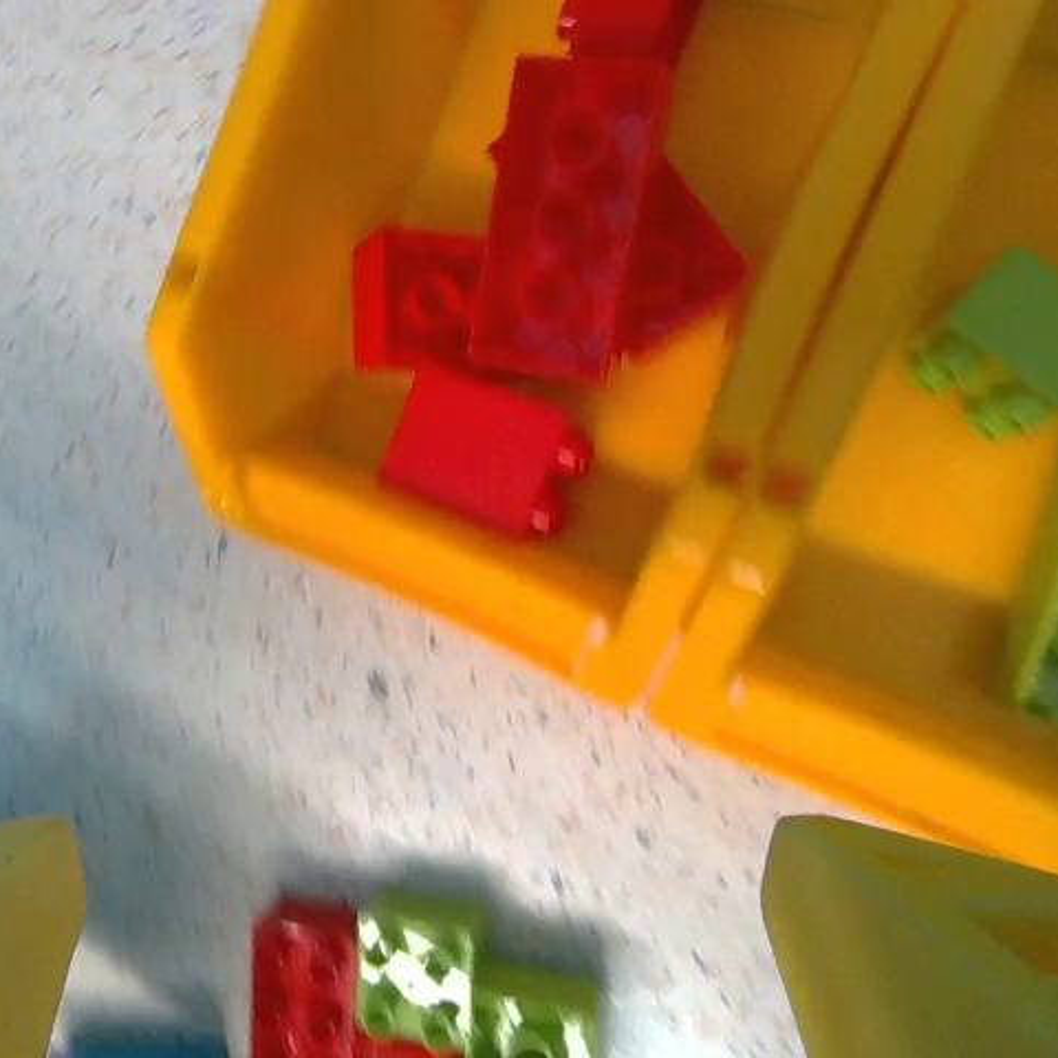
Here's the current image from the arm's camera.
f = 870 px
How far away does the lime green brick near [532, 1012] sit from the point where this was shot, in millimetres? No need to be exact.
213
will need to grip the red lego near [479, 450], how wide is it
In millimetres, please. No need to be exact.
40
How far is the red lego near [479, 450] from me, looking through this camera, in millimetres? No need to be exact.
201
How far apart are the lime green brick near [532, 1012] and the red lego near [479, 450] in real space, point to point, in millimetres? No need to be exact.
140
